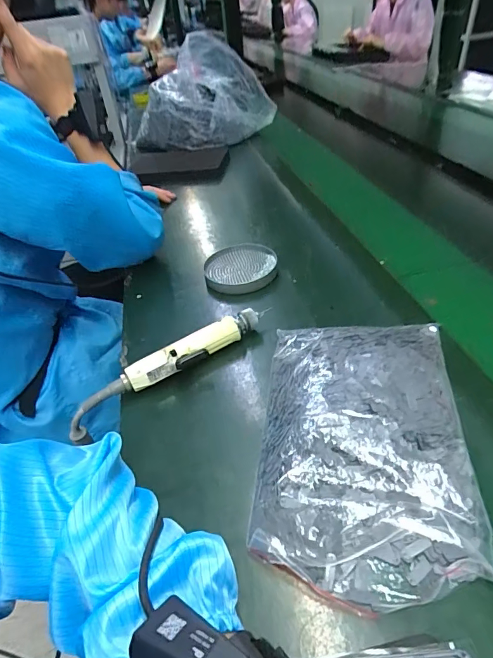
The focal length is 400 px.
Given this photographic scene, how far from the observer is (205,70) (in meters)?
1.14

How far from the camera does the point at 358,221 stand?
0.82 metres

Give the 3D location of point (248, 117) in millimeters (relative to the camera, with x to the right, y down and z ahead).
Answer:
(7, -626, 1179)

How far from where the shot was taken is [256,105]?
3.851ft

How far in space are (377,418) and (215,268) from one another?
0.37 m

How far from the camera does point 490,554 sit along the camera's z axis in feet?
0.95

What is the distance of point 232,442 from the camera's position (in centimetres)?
40.5

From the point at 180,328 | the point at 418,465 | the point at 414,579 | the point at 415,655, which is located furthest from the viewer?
the point at 180,328

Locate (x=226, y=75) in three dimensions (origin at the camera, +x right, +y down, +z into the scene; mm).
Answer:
(-59, -743, 1169)

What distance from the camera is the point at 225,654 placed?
0.584ft

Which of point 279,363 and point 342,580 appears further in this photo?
point 279,363

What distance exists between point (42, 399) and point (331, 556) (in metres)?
0.57

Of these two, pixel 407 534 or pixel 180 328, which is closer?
pixel 407 534

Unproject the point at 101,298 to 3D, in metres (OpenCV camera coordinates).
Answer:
(-0.297, -0.061, 0.812)

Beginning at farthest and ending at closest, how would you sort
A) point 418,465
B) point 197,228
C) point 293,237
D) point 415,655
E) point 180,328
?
point 197,228 → point 293,237 → point 180,328 → point 418,465 → point 415,655

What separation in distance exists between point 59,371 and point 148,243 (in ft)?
0.93

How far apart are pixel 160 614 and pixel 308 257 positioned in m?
0.54

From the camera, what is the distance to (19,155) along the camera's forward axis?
0.44 meters

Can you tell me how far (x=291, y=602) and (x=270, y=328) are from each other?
0.32m

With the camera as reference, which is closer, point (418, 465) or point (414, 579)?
point (414, 579)

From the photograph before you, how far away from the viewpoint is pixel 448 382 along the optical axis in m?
0.40

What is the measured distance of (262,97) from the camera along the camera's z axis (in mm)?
1161

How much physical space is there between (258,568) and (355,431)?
0.452ft
